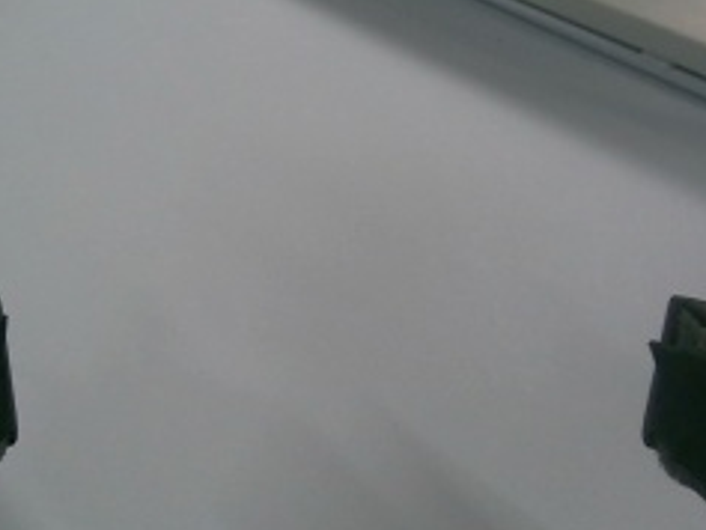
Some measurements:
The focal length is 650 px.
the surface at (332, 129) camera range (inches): 7.8
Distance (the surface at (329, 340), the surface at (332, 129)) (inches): 2.9
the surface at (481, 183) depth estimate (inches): 7.4
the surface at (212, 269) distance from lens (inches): 6.5
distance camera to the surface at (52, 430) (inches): 5.4
